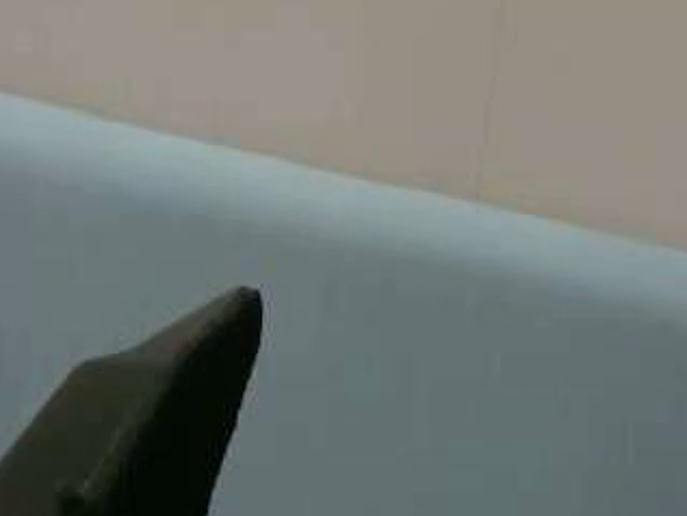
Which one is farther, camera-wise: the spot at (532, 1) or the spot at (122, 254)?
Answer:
spot at (532, 1)
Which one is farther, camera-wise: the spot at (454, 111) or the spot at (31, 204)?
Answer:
spot at (454, 111)
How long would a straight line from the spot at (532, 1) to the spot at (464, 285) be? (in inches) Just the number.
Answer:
6.5
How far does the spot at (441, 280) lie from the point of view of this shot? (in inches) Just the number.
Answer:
13.8
